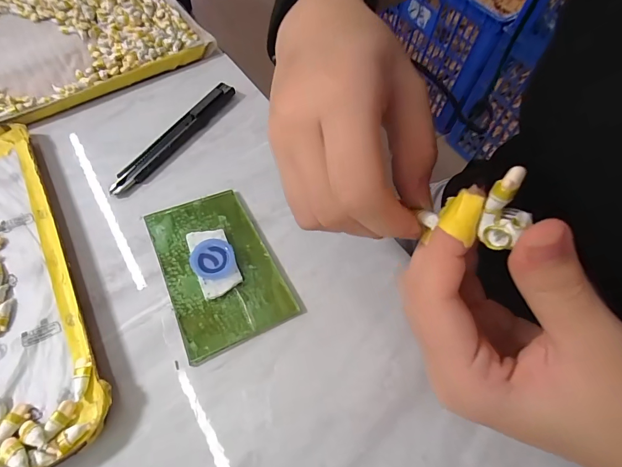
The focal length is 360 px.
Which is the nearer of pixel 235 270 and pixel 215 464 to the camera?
pixel 215 464

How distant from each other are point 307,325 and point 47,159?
0.764 ft

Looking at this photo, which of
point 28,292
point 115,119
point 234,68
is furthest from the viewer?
point 234,68

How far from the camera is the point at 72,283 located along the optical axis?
0.695 ft

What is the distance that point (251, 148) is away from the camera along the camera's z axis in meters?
0.28

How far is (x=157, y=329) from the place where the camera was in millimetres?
205

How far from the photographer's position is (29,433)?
16.3 centimetres

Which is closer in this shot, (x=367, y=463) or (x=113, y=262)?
(x=367, y=463)

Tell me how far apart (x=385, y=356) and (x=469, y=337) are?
8.4 cm

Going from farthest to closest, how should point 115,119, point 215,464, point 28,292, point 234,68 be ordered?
point 234,68
point 115,119
point 28,292
point 215,464

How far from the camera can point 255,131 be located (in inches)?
11.47

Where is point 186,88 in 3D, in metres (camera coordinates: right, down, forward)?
(-0.111, -0.128, 0.311)

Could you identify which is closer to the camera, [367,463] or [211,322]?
[367,463]

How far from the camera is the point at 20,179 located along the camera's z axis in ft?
0.80

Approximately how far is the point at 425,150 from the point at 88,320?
0.20 metres

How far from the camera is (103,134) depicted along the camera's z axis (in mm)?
276

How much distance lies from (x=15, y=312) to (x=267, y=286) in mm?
148

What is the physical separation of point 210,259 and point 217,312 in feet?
0.11

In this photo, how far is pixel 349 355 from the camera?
209 mm

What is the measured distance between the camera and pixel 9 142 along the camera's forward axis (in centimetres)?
25.8

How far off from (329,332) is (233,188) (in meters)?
0.12

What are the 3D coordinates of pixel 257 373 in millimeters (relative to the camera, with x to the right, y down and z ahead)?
(-30, 78, 199)

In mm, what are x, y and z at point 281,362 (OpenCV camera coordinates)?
(-17, 73, 204)
